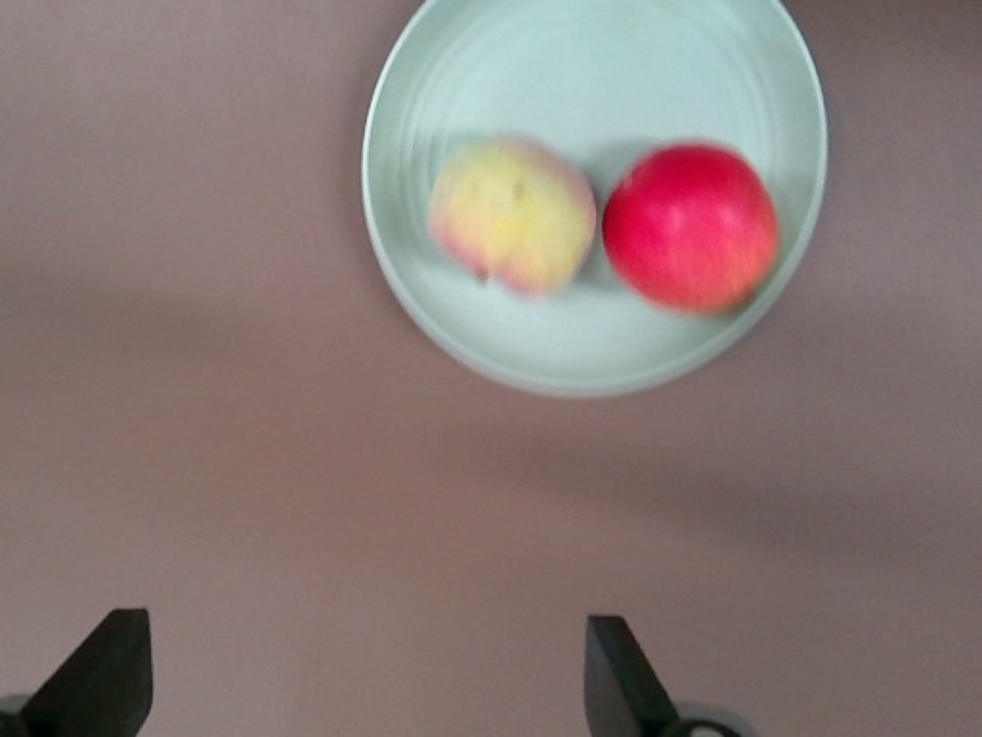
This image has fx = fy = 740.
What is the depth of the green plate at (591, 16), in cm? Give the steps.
True span ≈ 22.8 cm
Edge pixels: (362, 157), (828, 157)
Span in pixels = 828 - 362 = 466 px
Distance = focal length · true span / span in pixels = 740 · 22.8 / 466 = 36.2 cm
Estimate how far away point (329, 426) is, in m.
0.44
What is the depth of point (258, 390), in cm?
43.6
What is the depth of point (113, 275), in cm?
42.5
